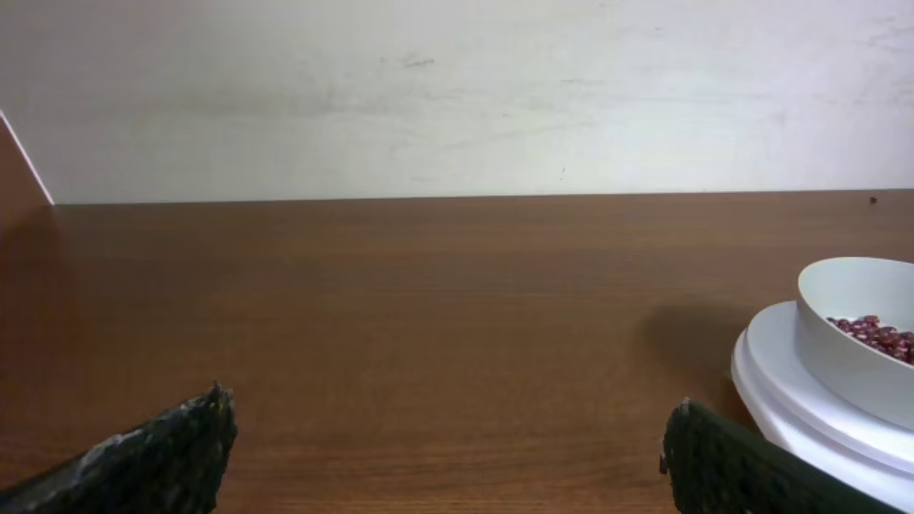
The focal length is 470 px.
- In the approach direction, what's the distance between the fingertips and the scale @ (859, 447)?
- roughly 10.3 centimetres
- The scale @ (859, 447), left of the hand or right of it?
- right
